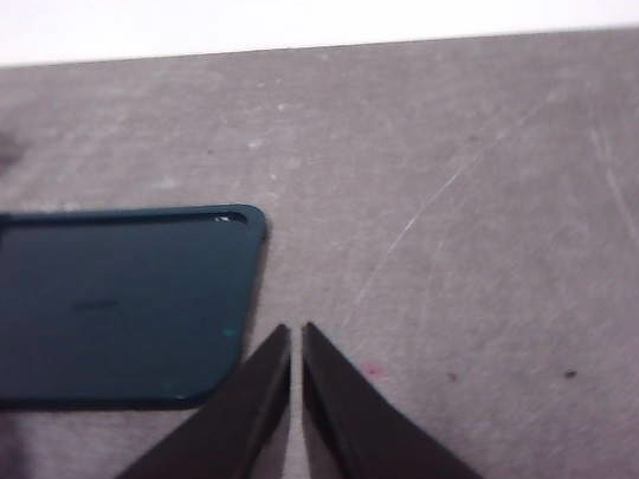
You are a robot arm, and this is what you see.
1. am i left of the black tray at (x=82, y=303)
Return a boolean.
false
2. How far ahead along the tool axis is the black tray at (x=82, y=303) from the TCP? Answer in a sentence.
Projected onto the approach axis, the distance from the fingertips to the black tray at (x=82, y=303) comes to 172 mm.
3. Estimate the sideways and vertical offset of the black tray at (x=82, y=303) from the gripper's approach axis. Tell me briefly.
Move 126 mm left and 94 mm down.
